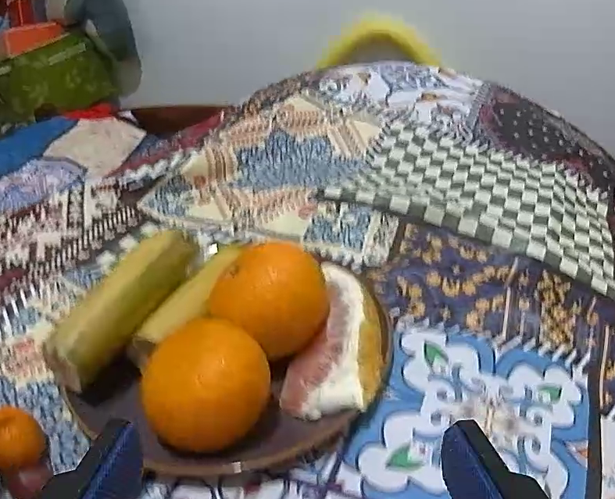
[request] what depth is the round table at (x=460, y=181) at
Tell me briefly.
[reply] 46.2 centimetres, roughly.
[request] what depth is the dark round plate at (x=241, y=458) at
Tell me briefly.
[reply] 20.2 centimetres, roughly.
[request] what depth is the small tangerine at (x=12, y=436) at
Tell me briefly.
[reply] 19.8 centimetres, roughly.
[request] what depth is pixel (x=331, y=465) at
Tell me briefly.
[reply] 20.9 centimetres, roughly.
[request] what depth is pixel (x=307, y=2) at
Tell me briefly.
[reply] 133.3 centimetres, roughly.
